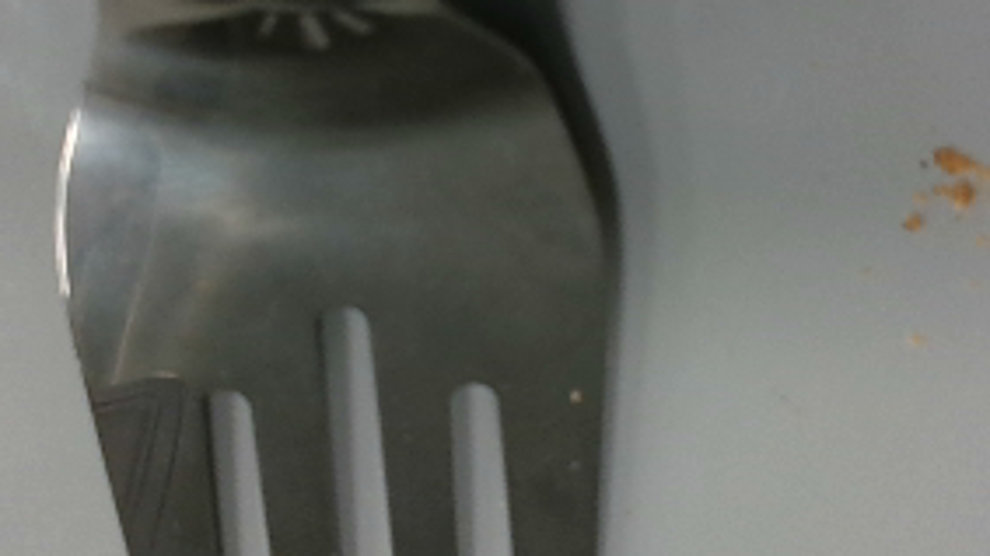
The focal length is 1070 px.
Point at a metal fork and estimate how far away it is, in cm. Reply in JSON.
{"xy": [302, 145], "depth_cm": 7.6}
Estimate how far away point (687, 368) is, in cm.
9.2
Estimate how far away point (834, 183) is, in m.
0.084
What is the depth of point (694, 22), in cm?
7.8
